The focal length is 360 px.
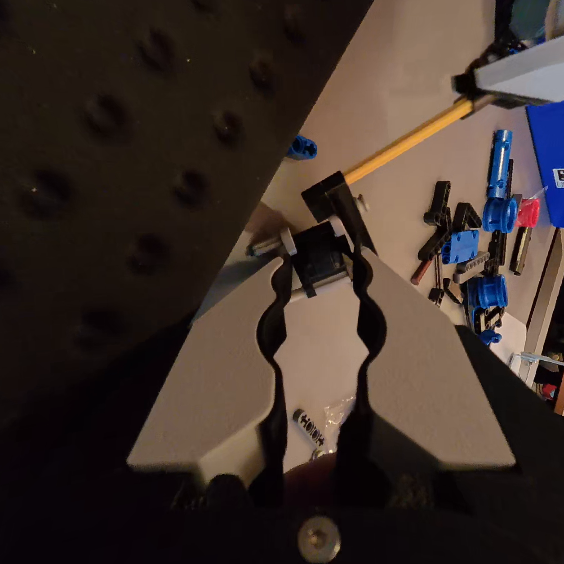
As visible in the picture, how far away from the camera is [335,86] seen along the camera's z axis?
16.2cm

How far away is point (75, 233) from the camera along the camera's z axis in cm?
8.7

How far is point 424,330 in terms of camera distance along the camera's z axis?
0.089m

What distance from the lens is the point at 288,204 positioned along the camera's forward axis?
154 millimetres

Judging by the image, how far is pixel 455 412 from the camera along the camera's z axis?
0.068 m

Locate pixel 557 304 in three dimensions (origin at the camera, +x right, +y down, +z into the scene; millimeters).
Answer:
(1366, 114, 1640)

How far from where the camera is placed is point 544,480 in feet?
0.181

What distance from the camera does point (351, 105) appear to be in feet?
0.558

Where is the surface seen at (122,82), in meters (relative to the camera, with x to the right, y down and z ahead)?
(-0.035, -0.046, 0.089)

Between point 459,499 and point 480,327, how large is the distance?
12.26 inches

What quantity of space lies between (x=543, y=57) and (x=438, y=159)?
0.144 meters

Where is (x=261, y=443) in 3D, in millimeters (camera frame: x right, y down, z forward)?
(-3, 32, 71)

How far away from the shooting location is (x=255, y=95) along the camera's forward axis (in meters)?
0.113

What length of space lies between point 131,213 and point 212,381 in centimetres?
4.6

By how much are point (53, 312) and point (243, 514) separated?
0.062 meters

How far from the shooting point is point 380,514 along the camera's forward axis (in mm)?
50
